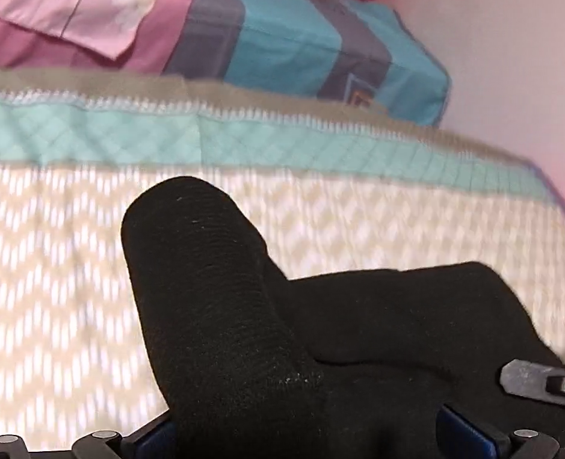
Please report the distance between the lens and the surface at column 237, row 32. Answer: 88.5 cm.
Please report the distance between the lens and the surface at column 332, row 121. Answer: 56.9 cm.
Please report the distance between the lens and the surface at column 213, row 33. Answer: 86.8 cm.
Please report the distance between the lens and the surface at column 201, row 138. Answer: 44.5 cm.
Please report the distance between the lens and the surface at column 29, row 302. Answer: 27.4 cm.
